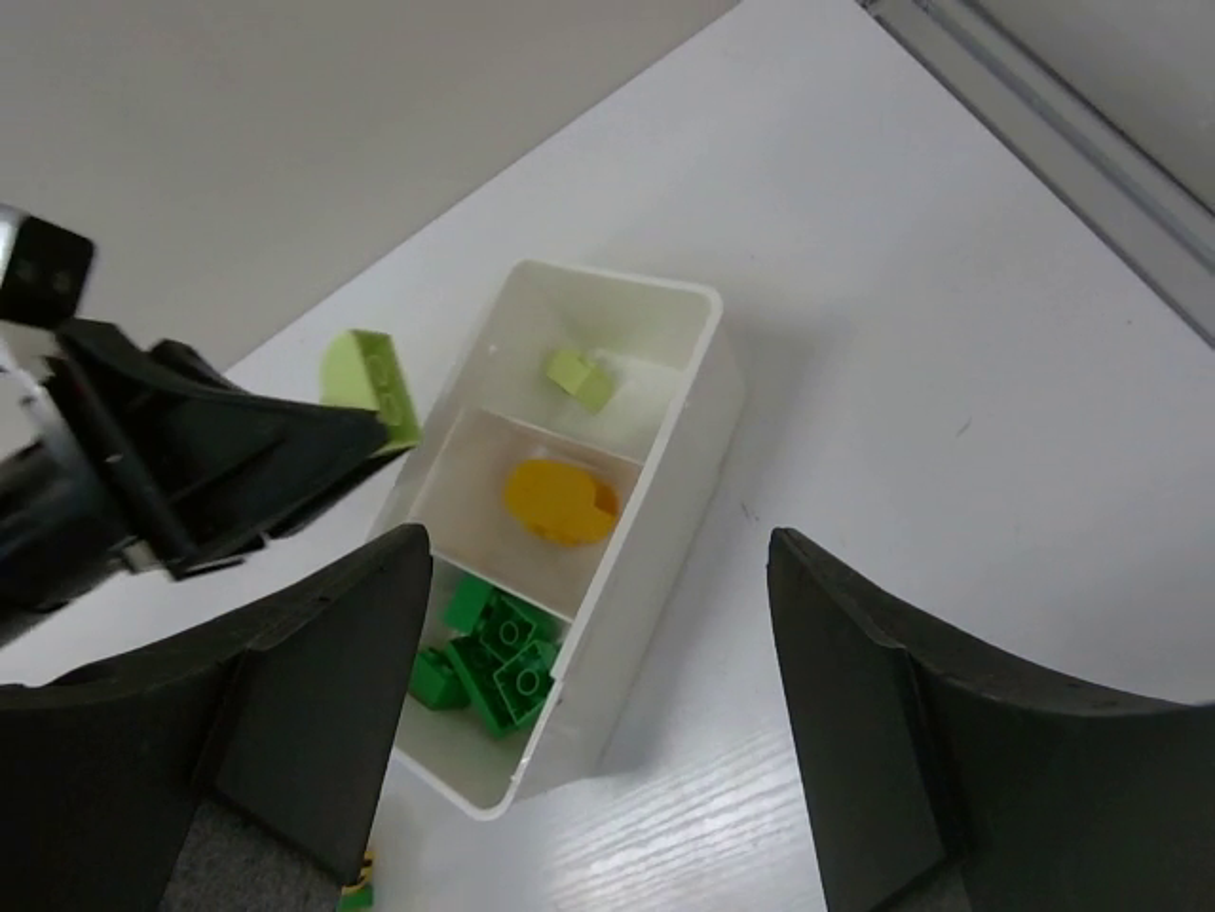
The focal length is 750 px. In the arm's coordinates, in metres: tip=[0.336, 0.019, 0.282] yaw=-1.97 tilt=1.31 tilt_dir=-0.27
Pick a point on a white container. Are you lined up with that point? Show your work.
White container: pixel (672, 456)
Spot straight below the gripper: (852, 681)
Error right in the picture ≈ -0.058 m
Error up in the picture ≈ 0.099 m
Picture right, in the arm's axes = (cos(yaw), sin(yaw)) = (cos(-1.97), sin(-1.97)) = (-0.389, -0.921)
Picture up, in the arm's axes = (-sin(yaw), cos(yaw)) = (0.921, -0.389)
Move = error right × picture right + error up × picture up = -0.058 × (-0.389, -0.921) + 0.099 × (0.921, -0.389) = (0.114, 0.015) m
Goal = tip + move = (0.336, 0.019) + (0.114, 0.015) = (0.450, 0.034) m
Distance to move = √(0.114² + 0.015²) = 0.115 m
Lined up (within 0.02 m)? 0.115 ≥ 0.02, so no
